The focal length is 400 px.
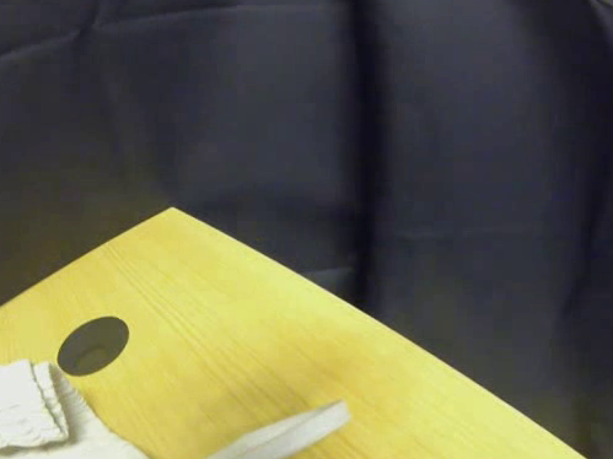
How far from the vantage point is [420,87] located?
34.6 centimetres

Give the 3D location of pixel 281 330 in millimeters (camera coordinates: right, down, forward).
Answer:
(-13, 63, 210)

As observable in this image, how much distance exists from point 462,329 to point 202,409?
13.82 inches

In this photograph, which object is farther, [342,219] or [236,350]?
[342,219]

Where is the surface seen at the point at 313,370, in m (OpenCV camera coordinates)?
(0.006, 0.078, 0.186)

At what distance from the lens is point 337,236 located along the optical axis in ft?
1.41

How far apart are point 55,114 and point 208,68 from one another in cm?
13.7

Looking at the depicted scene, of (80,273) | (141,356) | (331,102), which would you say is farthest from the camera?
(331,102)

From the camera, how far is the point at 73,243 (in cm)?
29.5

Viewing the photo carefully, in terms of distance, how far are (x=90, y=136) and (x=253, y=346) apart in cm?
22.4

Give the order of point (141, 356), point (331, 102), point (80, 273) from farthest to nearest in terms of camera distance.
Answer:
point (331, 102), point (80, 273), point (141, 356)

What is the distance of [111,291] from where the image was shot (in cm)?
25.2

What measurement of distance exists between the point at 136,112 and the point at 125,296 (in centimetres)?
17.4

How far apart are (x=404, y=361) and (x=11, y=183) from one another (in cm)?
30.1

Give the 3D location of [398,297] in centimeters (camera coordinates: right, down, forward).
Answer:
(10.8, 8.3, 44.1)

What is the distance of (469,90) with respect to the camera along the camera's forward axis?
1.065 ft

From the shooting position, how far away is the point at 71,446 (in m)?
0.12

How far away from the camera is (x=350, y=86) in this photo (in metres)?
0.37

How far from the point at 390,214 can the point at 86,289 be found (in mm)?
305

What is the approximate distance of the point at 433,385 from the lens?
6.81 inches

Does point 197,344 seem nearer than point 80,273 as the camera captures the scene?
Yes

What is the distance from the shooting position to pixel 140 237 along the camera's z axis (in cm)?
31.0
